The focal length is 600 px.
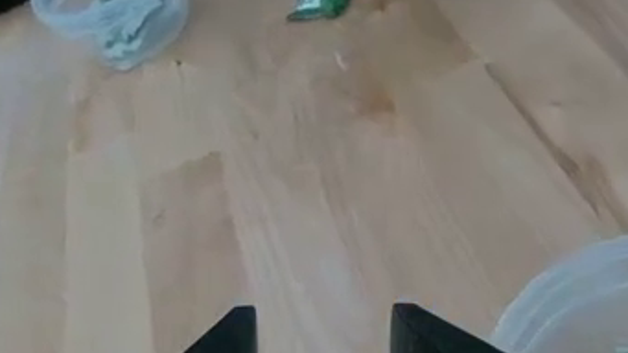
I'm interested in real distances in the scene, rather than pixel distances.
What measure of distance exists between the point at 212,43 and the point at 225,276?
177 millimetres

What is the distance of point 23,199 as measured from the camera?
34.2cm

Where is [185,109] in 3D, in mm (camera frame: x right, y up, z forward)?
(-76, 39, 349)

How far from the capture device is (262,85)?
342 millimetres

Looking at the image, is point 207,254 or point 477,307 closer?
point 477,307

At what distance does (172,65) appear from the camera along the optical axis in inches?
15.03

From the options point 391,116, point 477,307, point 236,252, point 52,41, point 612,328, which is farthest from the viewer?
point 52,41

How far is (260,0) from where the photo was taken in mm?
396

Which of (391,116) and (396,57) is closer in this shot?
(391,116)

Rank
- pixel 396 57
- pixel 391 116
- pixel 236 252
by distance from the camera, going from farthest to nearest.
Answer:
pixel 396 57, pixel 391 116, pixel 236 252

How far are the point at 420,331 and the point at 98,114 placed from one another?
0.326 meters

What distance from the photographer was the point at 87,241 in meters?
0.304

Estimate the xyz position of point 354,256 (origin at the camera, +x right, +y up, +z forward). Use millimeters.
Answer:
(16, -34, 252)

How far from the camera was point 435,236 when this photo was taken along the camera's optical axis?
247 millimetres

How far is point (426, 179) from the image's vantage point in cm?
26.7

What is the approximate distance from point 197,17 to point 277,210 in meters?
0.189

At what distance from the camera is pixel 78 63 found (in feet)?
1.376

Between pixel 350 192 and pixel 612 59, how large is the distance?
0.425 feet

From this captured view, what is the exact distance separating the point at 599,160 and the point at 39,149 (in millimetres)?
313

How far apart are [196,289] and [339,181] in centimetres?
8.3

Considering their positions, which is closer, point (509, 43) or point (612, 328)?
point (612, 328)

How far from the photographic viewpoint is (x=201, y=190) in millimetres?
304

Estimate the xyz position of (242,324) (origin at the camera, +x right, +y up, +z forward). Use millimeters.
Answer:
(-12, -24, 94)
